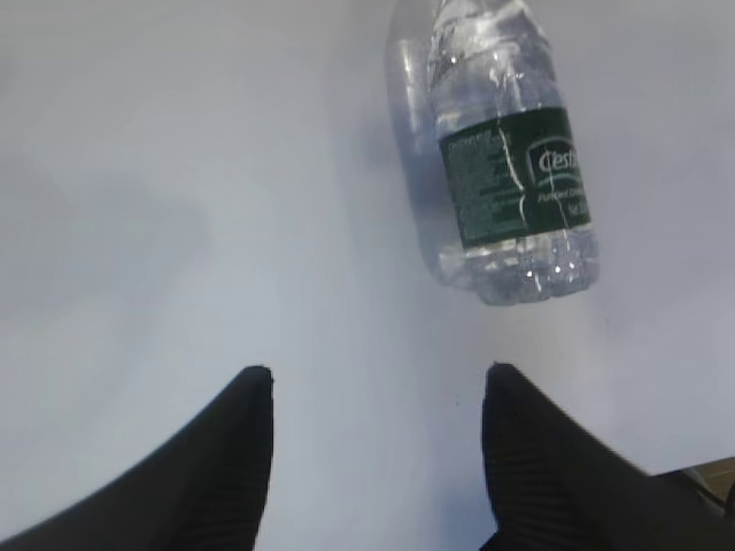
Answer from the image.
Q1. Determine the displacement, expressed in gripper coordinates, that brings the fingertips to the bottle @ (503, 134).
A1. right by 2.2 inches, up by 1.4 inches, forward by 5.6 inches

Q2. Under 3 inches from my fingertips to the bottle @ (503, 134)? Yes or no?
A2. no

